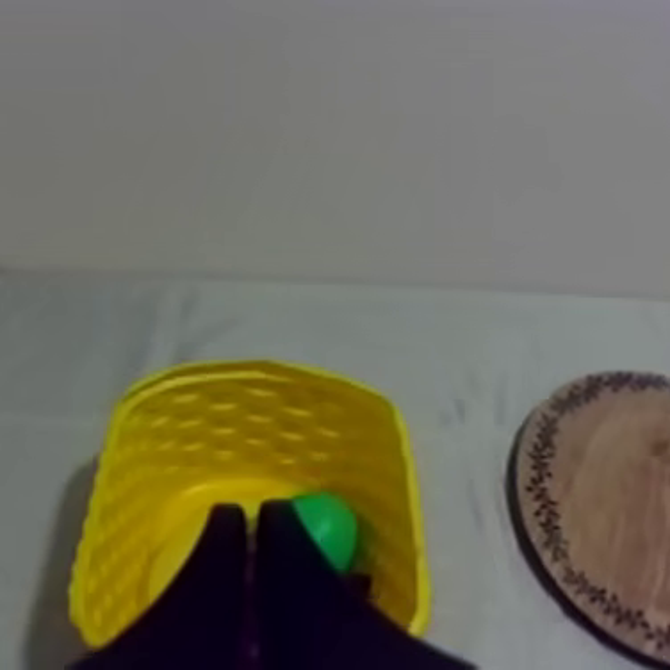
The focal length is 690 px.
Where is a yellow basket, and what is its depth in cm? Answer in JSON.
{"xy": [243, 426], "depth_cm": 48.1}
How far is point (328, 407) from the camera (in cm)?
45.7
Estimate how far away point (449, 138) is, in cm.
61.3
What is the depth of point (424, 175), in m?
0.638
